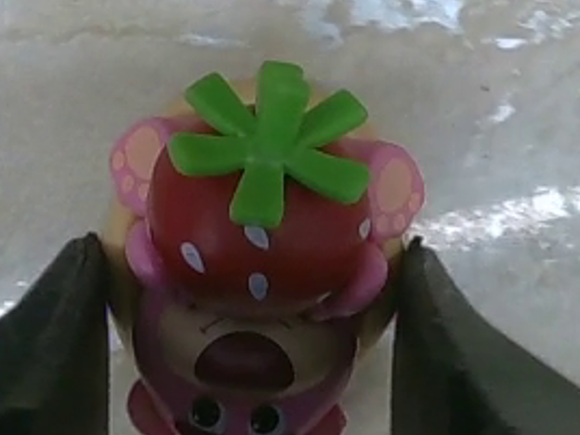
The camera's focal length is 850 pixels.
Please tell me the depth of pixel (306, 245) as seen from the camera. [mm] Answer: 116 mm
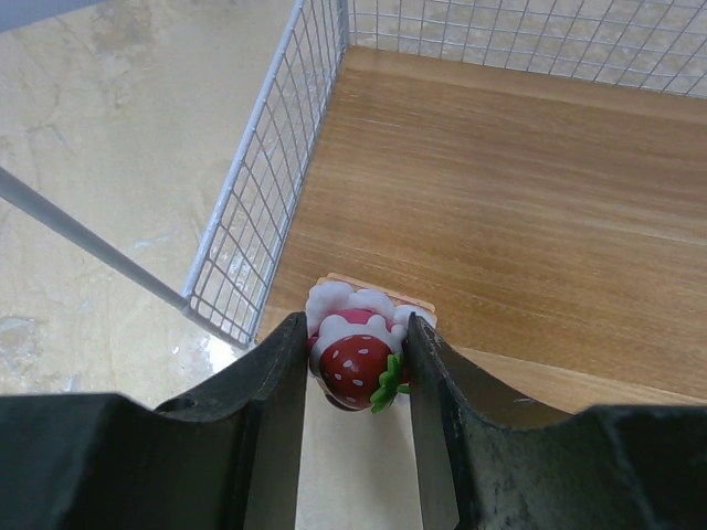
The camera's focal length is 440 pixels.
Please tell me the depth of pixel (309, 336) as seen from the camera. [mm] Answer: 143 mm
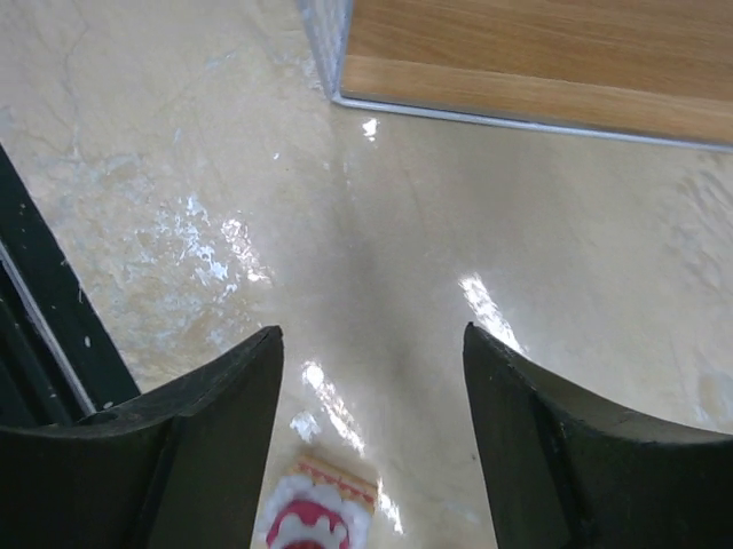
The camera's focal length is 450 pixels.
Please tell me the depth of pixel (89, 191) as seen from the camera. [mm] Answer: 255 mm
